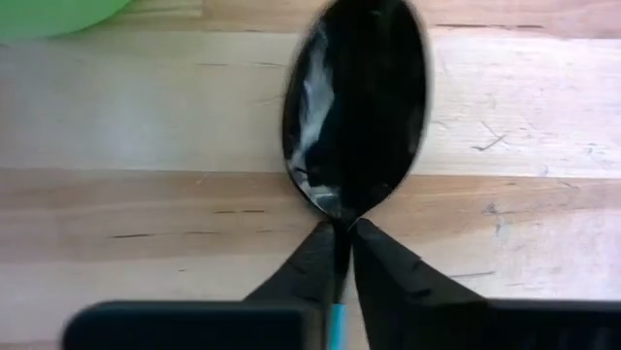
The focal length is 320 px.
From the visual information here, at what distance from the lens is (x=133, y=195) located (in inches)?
4.05

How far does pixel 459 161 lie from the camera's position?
0.10 m

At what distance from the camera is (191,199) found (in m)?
0.10

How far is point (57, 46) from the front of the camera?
0.09m

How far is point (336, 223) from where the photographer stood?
0.319 feet

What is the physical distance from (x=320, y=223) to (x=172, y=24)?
2.92 inches

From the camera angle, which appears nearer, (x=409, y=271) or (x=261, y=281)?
(x=409, y=271)

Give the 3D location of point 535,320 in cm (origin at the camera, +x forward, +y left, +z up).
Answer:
(3.6, -2.5, -1.6)

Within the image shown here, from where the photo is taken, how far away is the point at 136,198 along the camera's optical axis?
0.338ft

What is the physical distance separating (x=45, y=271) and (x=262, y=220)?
0.08 meters

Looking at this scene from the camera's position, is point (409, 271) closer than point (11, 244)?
Yes

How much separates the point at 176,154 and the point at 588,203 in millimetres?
132

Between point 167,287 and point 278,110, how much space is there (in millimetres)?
73

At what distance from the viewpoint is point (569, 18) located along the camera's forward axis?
0.09m

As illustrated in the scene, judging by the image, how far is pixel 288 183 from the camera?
100mm

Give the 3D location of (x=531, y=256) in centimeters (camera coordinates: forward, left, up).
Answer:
(10.4, -7.3, -2.6)
